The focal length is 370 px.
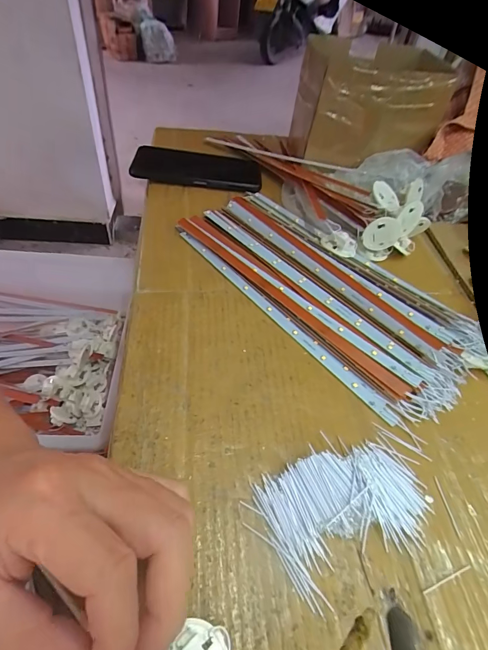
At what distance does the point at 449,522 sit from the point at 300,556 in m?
0.102

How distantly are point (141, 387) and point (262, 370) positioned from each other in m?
0.095

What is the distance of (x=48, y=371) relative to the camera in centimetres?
58.2

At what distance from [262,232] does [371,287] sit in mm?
131

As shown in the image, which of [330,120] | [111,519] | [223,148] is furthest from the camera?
[223,148]

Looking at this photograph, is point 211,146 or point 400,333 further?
point 211,146

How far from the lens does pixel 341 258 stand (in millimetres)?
389

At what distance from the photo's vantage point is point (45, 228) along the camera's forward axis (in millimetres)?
1559

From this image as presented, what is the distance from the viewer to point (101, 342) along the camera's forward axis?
615 millimetres

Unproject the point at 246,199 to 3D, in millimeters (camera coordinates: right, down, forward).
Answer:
(3, -155, 458)

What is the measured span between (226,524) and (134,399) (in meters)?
0.105

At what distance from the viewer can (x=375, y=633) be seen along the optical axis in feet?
0.485

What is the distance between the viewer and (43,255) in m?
0.739

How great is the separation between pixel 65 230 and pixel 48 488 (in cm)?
164.5

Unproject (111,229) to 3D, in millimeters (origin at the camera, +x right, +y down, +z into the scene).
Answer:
(-572, -413, 1601)

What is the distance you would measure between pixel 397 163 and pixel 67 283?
0.658 meters

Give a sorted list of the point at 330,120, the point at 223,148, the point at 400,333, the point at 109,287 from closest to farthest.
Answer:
1. the point at 400,333
2. the point at 330,120
3. the point at 223,148
4. the point at 109,287

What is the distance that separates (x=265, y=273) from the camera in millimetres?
359

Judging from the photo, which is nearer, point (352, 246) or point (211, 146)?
point (352, 246)

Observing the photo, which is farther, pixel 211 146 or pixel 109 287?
pixel 109 287

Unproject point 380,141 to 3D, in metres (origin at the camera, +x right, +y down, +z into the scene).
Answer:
(0.182, -0.245, 0.496)

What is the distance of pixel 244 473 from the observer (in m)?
0.241

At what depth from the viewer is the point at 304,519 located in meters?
0.222
